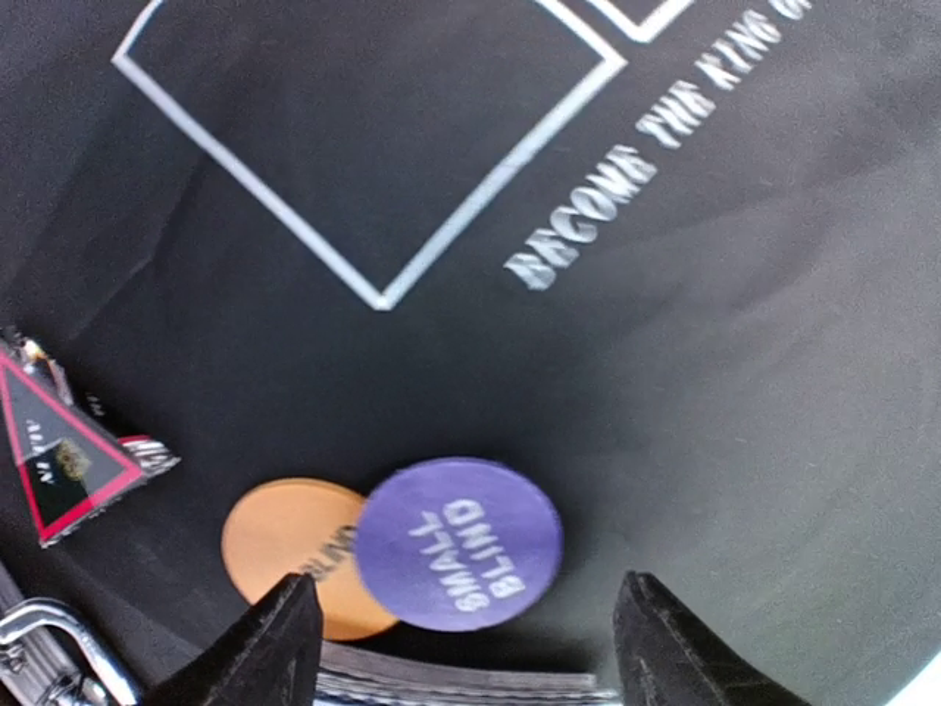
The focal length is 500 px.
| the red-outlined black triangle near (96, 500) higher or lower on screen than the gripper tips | higher |
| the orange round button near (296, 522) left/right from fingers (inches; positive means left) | 1.6 |
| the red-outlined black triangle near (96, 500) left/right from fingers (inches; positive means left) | 3.8 |
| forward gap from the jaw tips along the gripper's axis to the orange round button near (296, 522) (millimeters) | 17 |
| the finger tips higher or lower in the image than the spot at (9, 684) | higher |
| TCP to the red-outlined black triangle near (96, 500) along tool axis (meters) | 0.013 |
